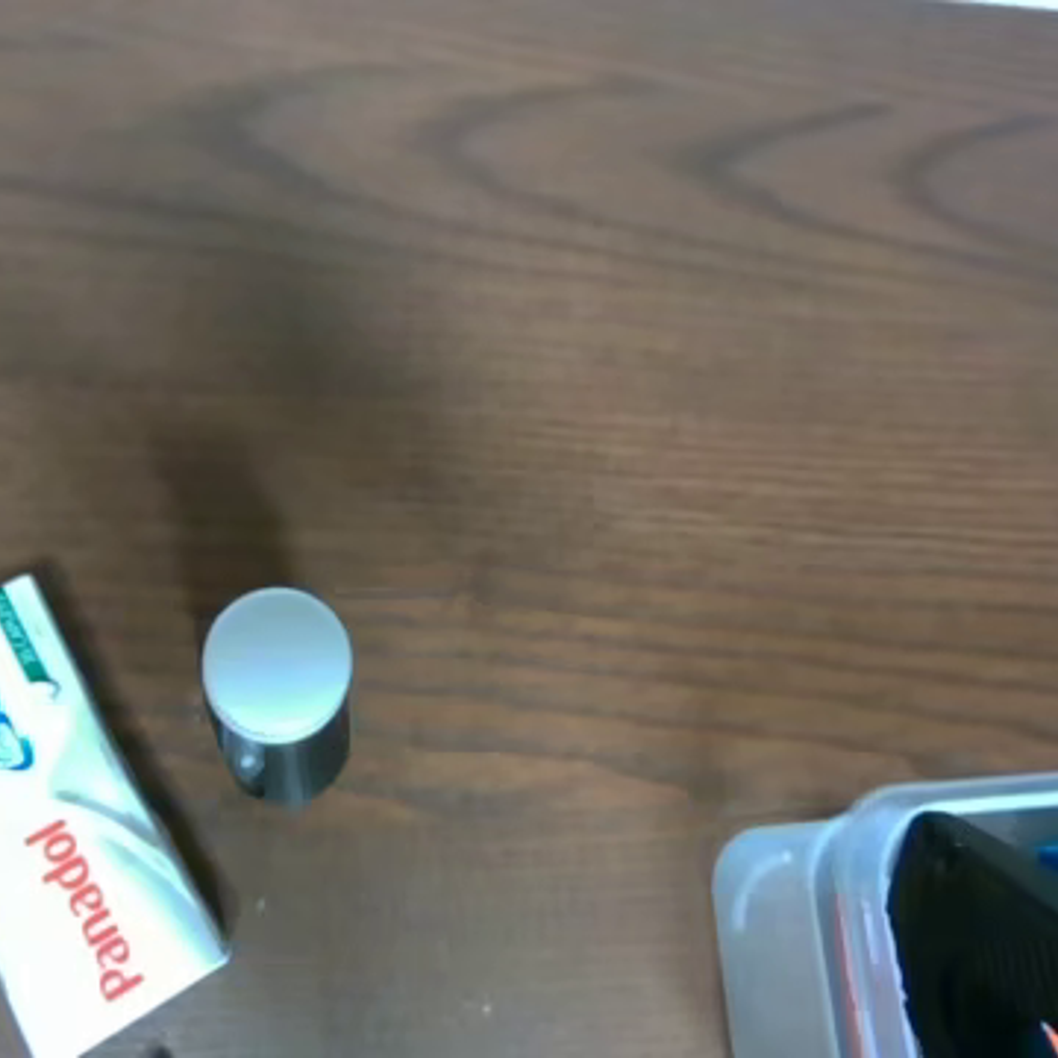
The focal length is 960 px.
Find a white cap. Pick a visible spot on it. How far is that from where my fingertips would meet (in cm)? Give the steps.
Where the fingertips would meet: pixel (404, 870), depth ≈ 9.5 cm
White cap: pixel (277, 648), depth ≈ 18.7 cm
Ahead = object depth − fingertip depth = 18.7 − 9.5 = 9.2 cm
Right of the fingertips ≈ -2.6 cm
Down from the fingertips ≈ -1.1 cm
Distance = √(ahead² + right² + down²) = √(9.2² + (-2.6)² + (-1.1)²) = 9.6 cm
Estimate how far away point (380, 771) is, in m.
0.292
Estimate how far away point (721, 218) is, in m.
0.376
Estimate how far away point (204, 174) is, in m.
0.347
